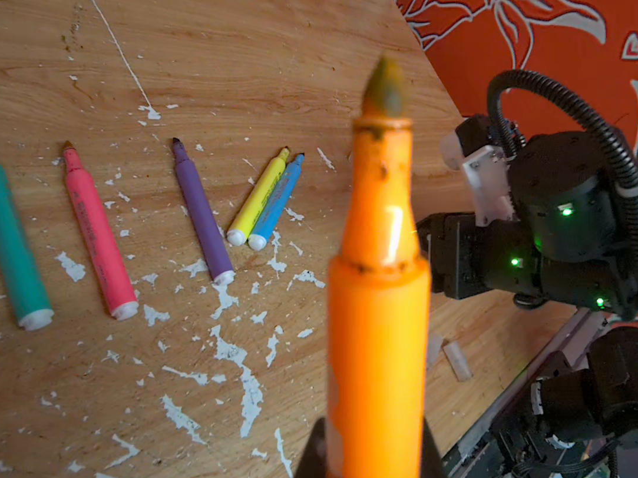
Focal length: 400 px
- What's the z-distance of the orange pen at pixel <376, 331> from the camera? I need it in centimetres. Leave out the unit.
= 5.2
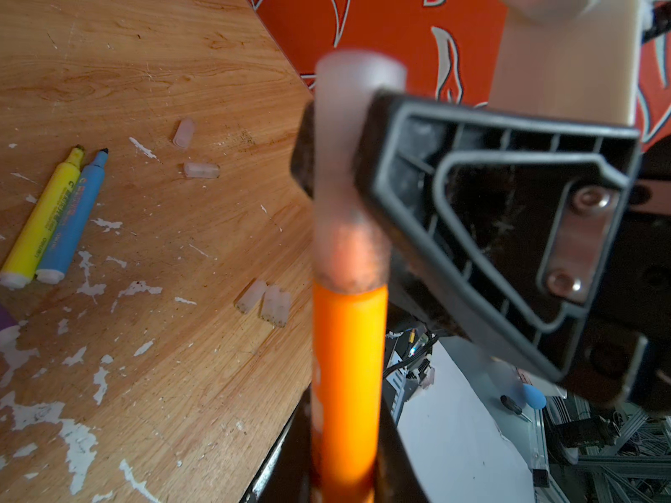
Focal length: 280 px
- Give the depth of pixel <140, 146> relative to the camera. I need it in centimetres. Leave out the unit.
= 29.0
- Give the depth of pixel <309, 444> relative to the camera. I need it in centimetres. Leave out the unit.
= 7.3
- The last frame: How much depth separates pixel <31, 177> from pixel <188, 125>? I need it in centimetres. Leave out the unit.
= 10.6
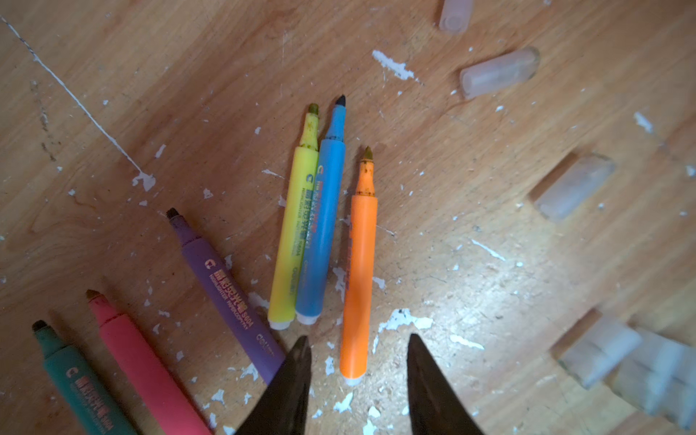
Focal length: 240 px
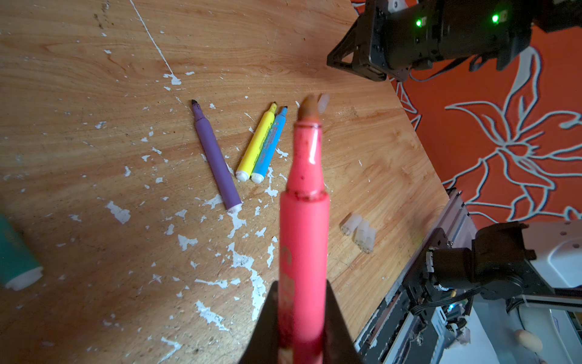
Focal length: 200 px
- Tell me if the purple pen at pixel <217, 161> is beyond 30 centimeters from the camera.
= no
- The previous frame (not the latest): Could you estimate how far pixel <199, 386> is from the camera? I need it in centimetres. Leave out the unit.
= 15.8
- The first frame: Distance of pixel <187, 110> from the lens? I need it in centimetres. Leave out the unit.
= 36.7
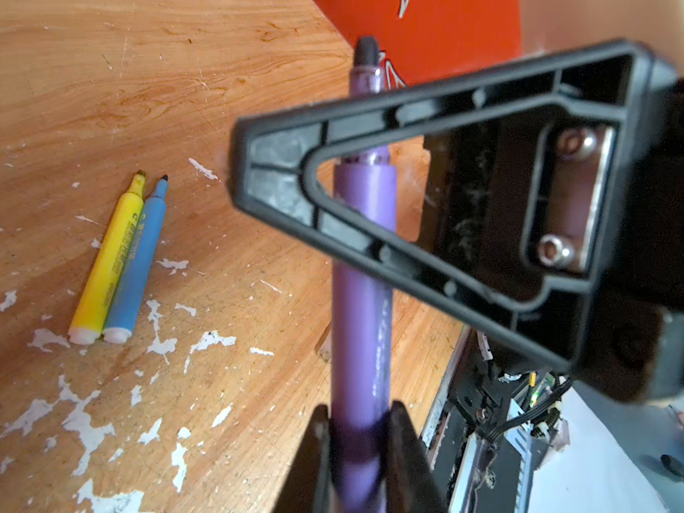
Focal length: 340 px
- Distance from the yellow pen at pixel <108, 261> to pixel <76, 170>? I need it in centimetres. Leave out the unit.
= 7.8
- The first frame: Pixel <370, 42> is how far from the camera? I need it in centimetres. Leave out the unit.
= 62.4
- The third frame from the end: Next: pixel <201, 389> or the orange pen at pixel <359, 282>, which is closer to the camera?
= orange pen at pixel <359, 282>
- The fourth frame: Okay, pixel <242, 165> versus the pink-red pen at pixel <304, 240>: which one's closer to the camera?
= pink-red pen at pixel <304, 240>
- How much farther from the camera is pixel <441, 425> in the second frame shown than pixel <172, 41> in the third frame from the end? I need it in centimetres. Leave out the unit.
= 27.3
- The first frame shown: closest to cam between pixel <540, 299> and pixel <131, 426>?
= pixel <131, 426>
